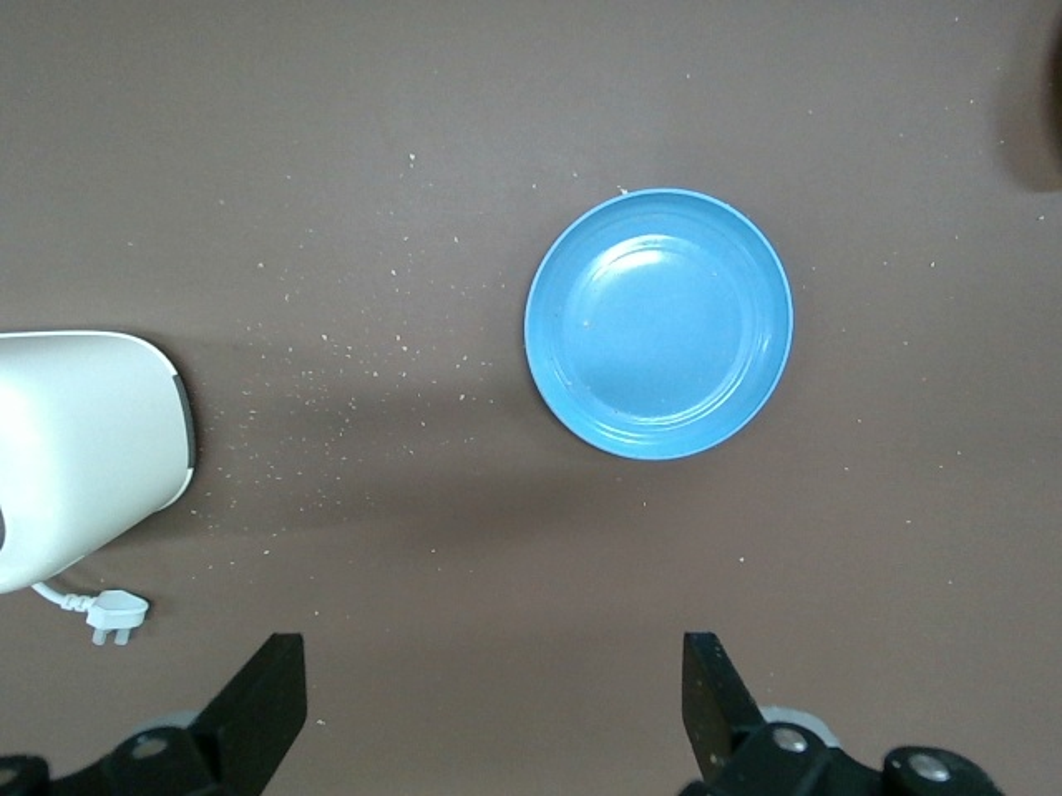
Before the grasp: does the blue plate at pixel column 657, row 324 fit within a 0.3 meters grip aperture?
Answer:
Yes
